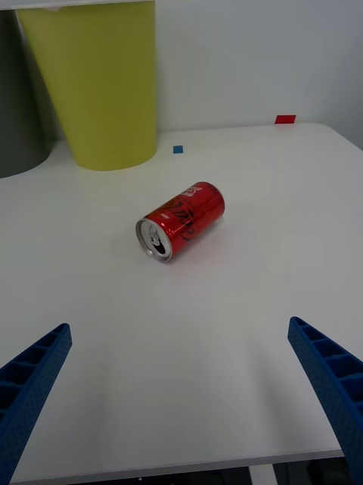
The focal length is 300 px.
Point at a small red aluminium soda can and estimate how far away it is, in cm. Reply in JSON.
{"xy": [164, 233], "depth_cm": 29.7}
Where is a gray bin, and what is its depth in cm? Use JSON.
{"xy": [22, 135], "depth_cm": 49.8}
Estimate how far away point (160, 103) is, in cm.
62.0
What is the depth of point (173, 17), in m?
0.53
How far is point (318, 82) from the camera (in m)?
0.61
